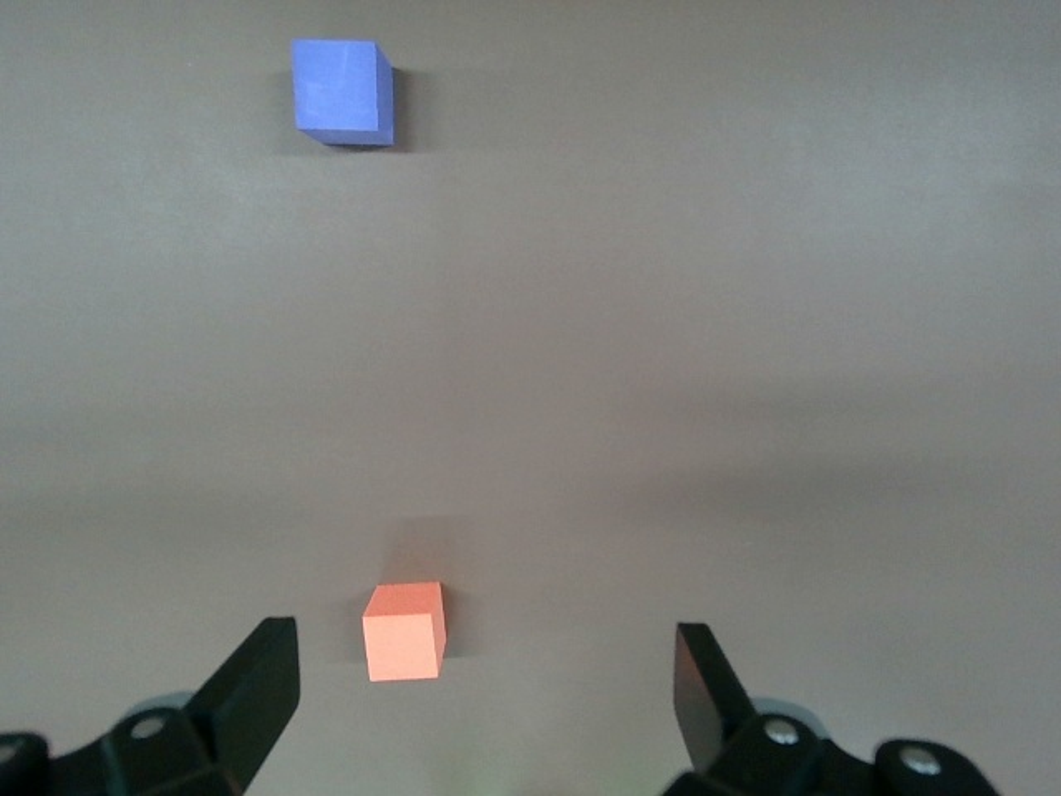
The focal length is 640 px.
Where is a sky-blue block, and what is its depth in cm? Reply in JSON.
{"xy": [343, 78], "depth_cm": 45.2}
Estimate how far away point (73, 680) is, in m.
0.62
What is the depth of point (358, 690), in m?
0.63
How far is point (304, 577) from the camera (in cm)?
59.9
